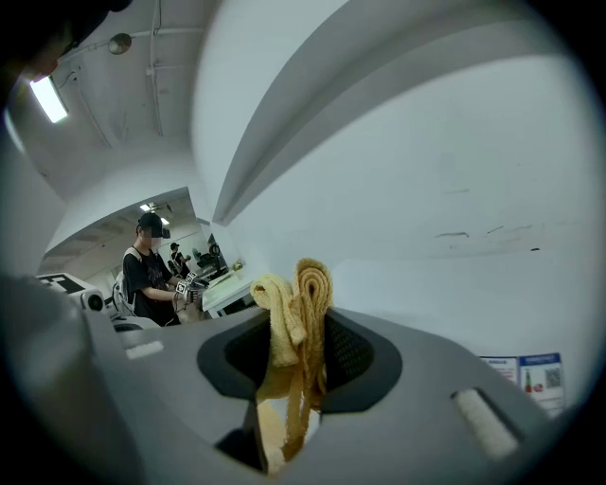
(1) How far is point (x=313, y=255) from where the picture was taken? Use a full sentence.
Solution: Point (x=313, y=255) is at a depth of 662 millimeters.
(2) Measure how far point (x=314, y=327) and point (x=313, y=255) are from each other. Use a full sentence.
Solution: The Euclidean distance from point (x=314, y=327) to point (x=313, y=255) measures 575 millimeters.
(3) Depth of point (x=374, y=266) from the viewer? Use a full sentence.
Solution: The estimated depth of point (x=374, y=266) from the camera is 292 millimeters.
(4) How far apart, point to point, are point (x=358, y=270) and point (x=414, y=130)? Use a full sentence.
Solution: The actual distance between point (x=358, y=270) and point (x=414, y=130) is close to 357 millimeters.
(5) What's the camera's distance to point (x=314, y=327)? Use a full sentence.
Solution: The distance from the camera to point (x=314, y=327) comes out to 89 millimeters.
